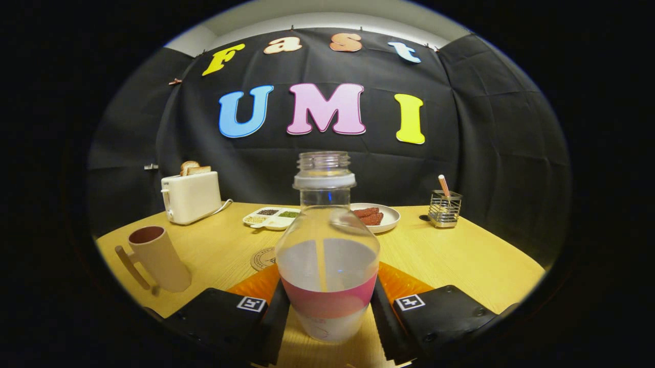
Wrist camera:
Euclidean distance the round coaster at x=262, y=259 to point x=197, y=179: 15.2 in.
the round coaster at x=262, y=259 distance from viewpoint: 8.9 in.
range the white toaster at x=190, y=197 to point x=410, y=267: 22.8 in.
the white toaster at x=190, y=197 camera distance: 14.4 in.
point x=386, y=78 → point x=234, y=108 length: 30.3 in.
